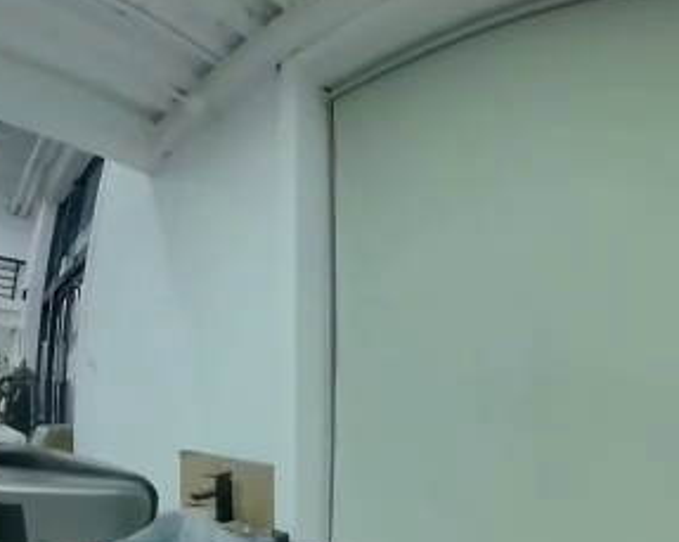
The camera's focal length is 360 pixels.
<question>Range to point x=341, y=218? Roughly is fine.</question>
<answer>133 cm</answer>
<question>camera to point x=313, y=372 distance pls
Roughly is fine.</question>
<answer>110 cm</answer>
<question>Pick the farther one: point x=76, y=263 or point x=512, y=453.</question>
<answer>Point x=76, y=263</answer>
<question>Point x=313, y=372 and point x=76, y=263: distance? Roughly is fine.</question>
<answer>395 cm</answer>
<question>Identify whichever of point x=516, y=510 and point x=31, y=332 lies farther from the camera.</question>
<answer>Point x=31, y=332</answer>
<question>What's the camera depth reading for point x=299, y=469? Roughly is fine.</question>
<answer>95 cm</answer>
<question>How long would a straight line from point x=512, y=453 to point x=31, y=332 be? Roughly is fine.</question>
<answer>625 cm</answer>
